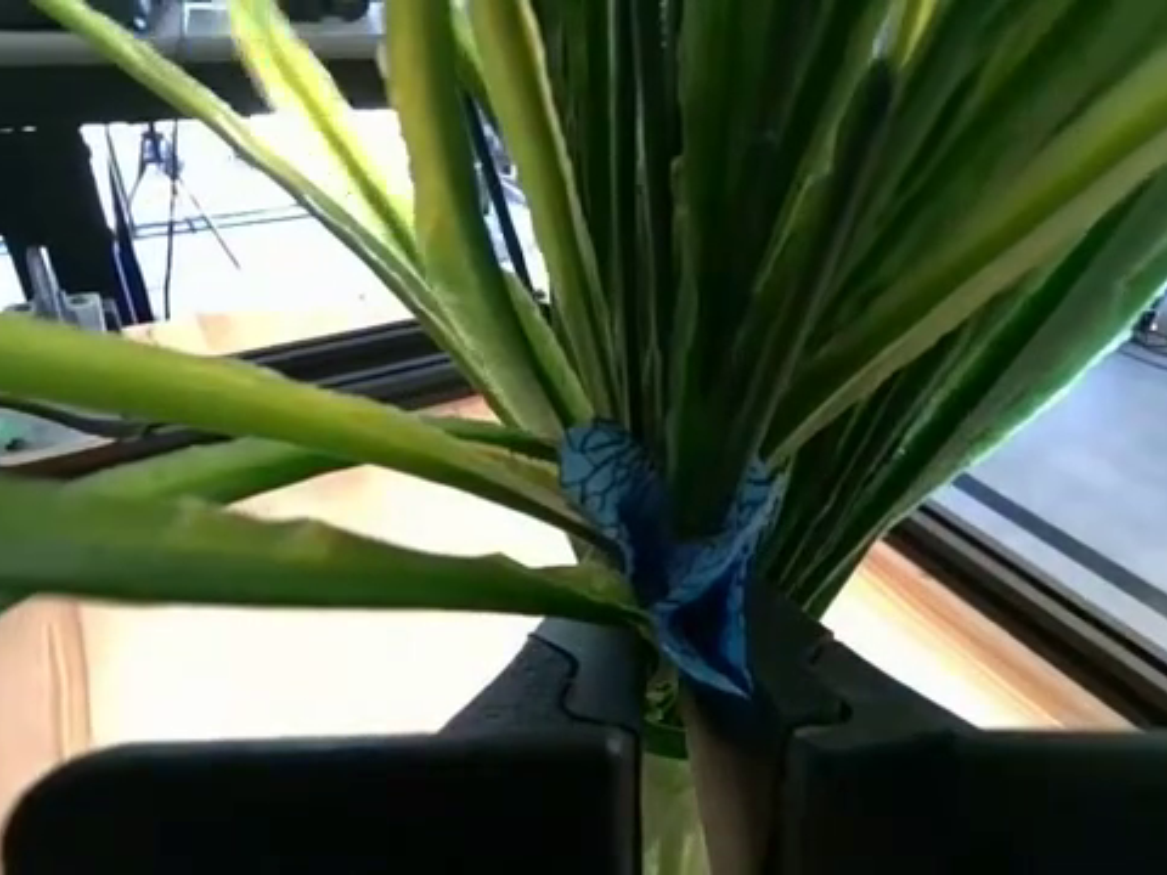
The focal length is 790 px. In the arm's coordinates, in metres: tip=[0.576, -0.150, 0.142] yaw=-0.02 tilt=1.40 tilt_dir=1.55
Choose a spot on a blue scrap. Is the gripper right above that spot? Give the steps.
Blue scrap: at (660, 540)
Spot straight below the gripper: (673, 572)
Gap right in the picture ~ -0.004 m
Gap up in the picture ~ -0.010 m (measured parallel to the ground, though from here the point appears above the landing spot)
Picture right, in the arm's axes = (cos(yaw), sin(yaw)) = (cos(-0.02), sin(-0.02)) = (1.000, -0.020)
Picture up, in the arm's axes = (-sin(yaw), cos(yaw)) = (0.020, 1.000)
Move = gap right * picture right + gap up * picture up = -0.004 * (1.000, -0.020) + (-0.010) * (0.020, 1.000) = (-0.004, -0.010) m
Goal = tip + move = (0.576, -0.150) + (-0.004, -0.010) = (0.572, -0.160) m
Distance to move = sqrt((-0.004)**2 + (-0.010)**2) = 0.011 m
Lined up (within 0.02 m)? 0.011 < 0.02, so yes
